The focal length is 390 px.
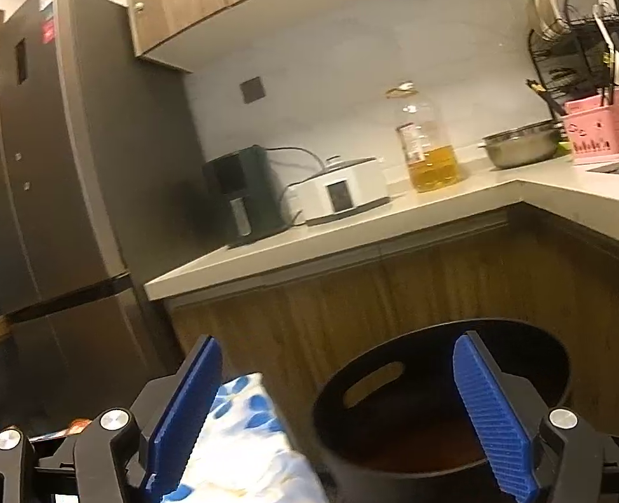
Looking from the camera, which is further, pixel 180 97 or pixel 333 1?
pixel 180 97

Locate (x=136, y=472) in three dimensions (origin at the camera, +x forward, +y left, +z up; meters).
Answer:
(0.066, 0.036, -0.045)

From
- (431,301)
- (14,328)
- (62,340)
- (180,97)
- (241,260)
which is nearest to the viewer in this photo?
(431,301)

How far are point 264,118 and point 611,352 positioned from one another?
134.1 cm

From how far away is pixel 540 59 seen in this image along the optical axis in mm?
1100

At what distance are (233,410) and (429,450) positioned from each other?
0.279 meters

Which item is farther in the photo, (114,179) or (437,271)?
(114,179)

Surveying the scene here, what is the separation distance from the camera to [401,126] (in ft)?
3.675

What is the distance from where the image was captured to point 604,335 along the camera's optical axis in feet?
1.534

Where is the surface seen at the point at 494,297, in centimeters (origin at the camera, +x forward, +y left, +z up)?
(82.0, -41.9, -10.8)

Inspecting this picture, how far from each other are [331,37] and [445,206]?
890 mm

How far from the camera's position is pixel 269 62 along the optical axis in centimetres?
138.0

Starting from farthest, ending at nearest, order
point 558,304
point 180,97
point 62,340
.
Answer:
point 180,97
point 62,340
point 558,304

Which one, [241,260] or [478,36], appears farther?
[478,36]

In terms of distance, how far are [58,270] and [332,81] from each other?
3.650 ft

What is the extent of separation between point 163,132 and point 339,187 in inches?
26.41

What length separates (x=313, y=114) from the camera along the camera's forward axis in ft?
4.525

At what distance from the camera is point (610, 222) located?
13.21 inches

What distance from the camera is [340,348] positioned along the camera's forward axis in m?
0.939

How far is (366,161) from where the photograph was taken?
1.119m

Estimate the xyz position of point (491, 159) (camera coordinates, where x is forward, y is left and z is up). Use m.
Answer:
(1.122, -0.572, 0.291)

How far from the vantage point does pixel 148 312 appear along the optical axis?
1017mm

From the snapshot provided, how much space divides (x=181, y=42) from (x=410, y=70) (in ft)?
2.658
